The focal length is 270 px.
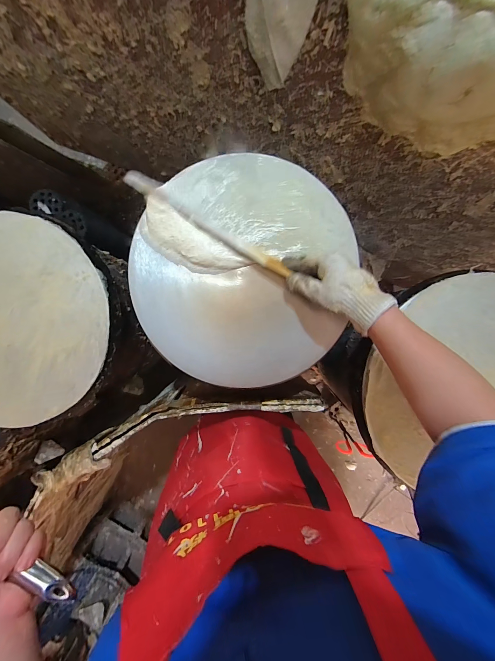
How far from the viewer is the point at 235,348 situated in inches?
18.52

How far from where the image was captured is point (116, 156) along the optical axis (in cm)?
110.5

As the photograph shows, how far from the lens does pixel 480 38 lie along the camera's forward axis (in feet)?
1.027

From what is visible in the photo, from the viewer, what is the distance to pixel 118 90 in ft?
2.259

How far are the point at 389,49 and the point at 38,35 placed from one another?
2.519ft

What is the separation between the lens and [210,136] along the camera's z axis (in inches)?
28.52

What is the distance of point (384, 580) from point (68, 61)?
1097 millimetres

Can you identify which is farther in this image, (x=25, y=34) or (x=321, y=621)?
(x=25, y=34)

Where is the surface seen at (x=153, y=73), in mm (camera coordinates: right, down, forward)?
(-203, -555, 591)

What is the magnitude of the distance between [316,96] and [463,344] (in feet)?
1.622

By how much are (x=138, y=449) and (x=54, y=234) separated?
1.250 meters

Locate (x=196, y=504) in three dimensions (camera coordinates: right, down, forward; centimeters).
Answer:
(-7.8, 26.9, 42.3)

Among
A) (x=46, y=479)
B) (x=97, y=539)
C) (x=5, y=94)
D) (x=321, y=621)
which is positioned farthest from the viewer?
(x=97, y=539)

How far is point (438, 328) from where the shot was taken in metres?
0.453

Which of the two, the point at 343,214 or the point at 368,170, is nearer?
the point at 343,214

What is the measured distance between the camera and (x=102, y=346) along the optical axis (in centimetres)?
49.5

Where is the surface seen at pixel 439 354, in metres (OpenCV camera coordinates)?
(0.220, 0.027, 0.314)

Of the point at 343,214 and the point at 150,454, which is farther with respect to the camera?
the point at 150,454

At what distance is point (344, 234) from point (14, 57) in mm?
1010

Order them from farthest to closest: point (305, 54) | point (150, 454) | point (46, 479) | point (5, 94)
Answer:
point (150, 454), point (5, 94), point (46, 479), point (305, 54)

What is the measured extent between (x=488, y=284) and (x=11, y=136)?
1180mm

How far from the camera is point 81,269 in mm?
488

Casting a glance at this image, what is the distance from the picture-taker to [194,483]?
0.486 metres
